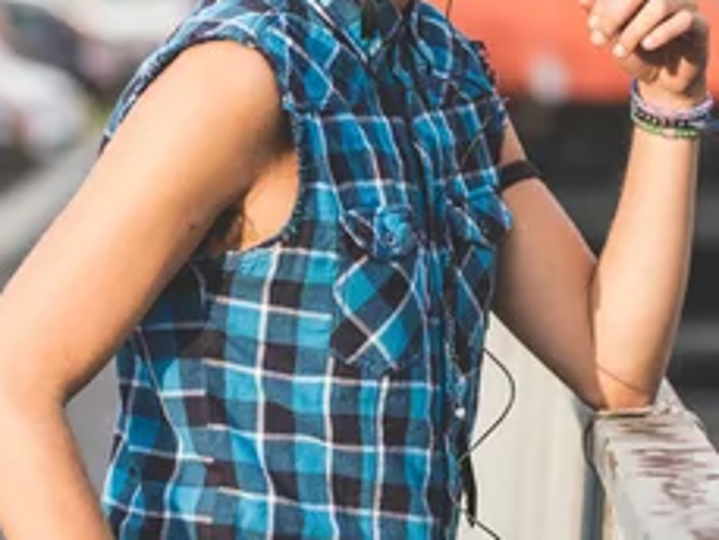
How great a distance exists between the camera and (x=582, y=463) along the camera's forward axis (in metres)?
3.23

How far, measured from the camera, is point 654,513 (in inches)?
101

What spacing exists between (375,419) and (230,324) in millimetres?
142

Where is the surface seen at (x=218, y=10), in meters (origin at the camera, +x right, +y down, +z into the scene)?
(-0.12, -0.21, 2.56)

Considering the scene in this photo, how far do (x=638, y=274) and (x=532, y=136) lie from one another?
35.4 m

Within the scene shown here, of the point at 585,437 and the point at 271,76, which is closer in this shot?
the point at 271,76

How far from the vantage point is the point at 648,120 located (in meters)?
2.97

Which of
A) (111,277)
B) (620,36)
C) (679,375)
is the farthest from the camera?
(679,375)

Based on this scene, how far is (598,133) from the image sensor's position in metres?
39.5

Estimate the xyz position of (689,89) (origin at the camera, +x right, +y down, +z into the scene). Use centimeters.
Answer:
(31, -17, 293)

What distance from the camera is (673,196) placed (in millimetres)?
2985

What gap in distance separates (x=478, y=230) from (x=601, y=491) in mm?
450

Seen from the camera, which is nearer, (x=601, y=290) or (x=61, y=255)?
(x=61, y=255)

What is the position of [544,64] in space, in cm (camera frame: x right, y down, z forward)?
(231, -257, 3870)

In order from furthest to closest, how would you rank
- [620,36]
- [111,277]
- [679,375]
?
[679,375], [620,36], [111,277]

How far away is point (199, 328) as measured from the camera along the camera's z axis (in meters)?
2.54

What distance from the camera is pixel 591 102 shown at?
40.0 meters

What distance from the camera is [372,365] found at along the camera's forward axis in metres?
2.54

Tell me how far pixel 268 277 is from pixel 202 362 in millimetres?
91

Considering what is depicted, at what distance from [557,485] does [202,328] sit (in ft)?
3.25

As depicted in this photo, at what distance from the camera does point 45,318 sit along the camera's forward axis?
8.00 feet

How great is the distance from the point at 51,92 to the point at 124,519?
2691cm

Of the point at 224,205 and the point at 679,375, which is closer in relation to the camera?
the point at 224,205
